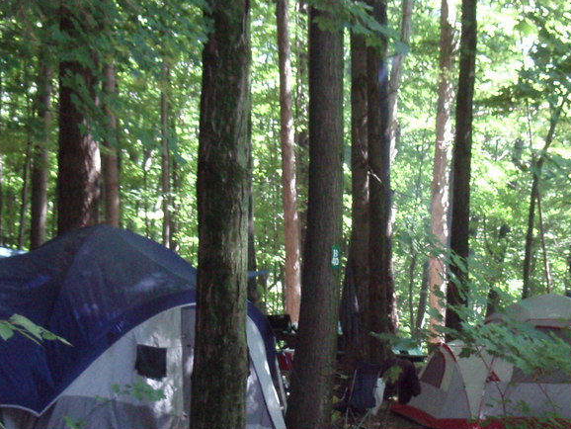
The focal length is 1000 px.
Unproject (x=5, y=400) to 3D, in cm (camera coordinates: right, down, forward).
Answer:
(-214, 144, 789)

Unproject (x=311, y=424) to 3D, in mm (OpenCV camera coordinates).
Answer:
(225, 1852, 8762)

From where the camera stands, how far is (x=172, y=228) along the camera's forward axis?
26836mm

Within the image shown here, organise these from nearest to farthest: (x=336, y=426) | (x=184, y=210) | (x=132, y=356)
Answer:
(x=132, y=356) < (x=336, y=426) < (x=184, y=210)

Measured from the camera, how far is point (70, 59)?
27.9 ft

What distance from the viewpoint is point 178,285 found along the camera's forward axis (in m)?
8.70

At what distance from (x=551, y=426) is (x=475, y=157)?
18.8 meters

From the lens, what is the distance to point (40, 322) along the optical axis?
8.09 m

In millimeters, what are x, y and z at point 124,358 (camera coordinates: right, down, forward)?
(-1301, 1176, 8279)

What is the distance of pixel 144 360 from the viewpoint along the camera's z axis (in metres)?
8.33

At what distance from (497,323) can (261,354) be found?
319 cm

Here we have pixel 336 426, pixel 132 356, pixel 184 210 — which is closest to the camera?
pixel 132 356

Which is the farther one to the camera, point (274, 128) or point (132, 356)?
point (274, 128)

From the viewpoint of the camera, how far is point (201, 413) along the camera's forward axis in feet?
23.2

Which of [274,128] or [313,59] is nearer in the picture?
[313,59]

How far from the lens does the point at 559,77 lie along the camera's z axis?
28.3 feet

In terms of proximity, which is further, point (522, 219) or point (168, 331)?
point (522, 219)

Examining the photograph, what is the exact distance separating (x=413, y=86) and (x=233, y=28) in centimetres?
1864

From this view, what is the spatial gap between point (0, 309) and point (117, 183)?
8201mm

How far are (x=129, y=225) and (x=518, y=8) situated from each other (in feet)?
59.3

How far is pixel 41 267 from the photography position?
8.77 metres

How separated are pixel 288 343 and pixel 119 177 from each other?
605cm

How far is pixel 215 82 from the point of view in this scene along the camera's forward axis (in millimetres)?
7099
